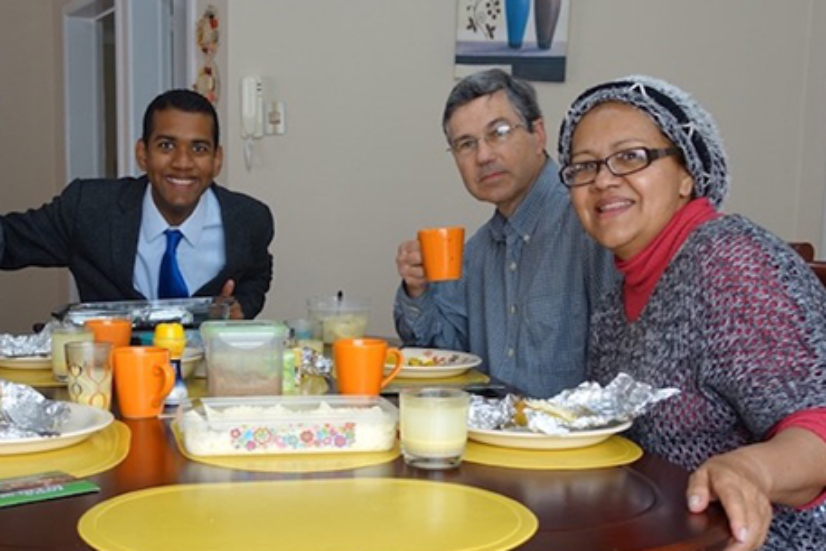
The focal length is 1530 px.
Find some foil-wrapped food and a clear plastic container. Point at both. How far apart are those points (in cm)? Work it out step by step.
Foil-wrapped food: at (568, 407), depth ≈ 177.2 cm
Clear plastic container: at (288, 425), depth ≈ 167.8 cm
Gap across the image ≈ 33.0 cm
Depth gap = 177.2 - 167.8 = 9.4 cm
Distance = sqrt(gap across the image^2 + depth gap^2) = sqrt(33.0^2 + 9.4^2) = 34.3 cm
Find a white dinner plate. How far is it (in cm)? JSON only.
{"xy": [6, 445], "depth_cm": 168.6}
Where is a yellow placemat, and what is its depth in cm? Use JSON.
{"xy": [308, 522], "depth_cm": 144.2}
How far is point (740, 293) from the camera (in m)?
1.679
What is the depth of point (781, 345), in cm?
163.2
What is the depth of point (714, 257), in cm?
172.5
